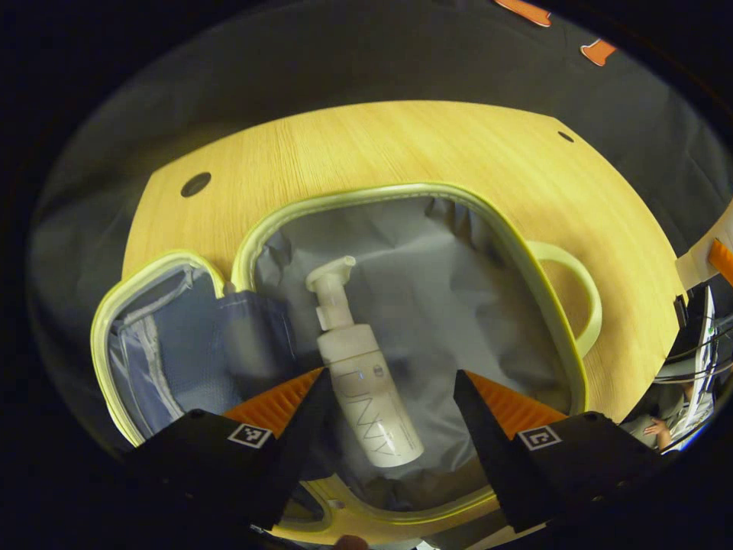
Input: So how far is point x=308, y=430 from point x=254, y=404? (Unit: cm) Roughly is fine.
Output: 3
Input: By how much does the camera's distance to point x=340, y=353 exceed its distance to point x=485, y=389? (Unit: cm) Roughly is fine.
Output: 5
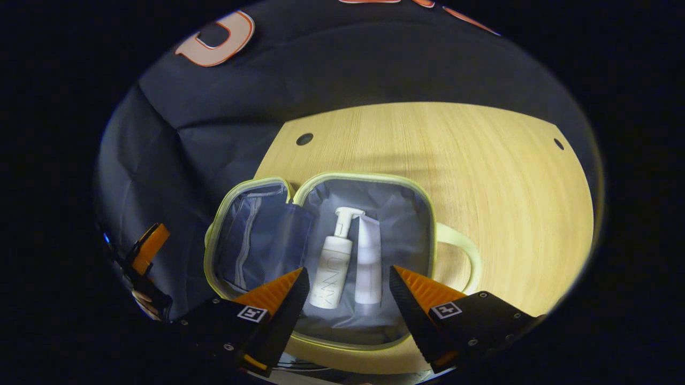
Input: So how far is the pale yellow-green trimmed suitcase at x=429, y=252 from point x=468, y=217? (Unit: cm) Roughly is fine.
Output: 13
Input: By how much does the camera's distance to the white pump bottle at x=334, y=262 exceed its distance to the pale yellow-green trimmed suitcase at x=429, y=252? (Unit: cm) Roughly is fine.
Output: 4
